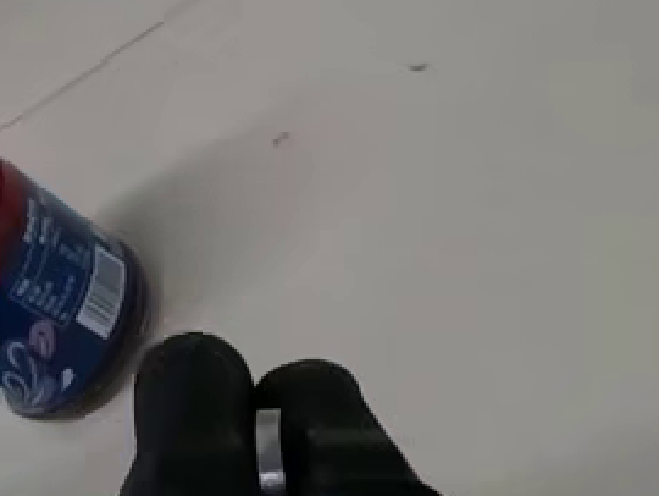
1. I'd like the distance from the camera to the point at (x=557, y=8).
24.2 cm
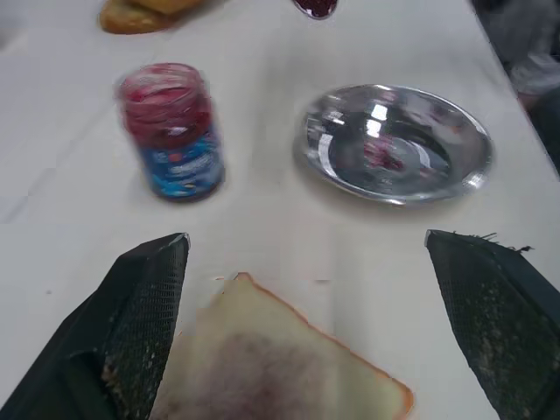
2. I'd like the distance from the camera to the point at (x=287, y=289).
19.9 cm
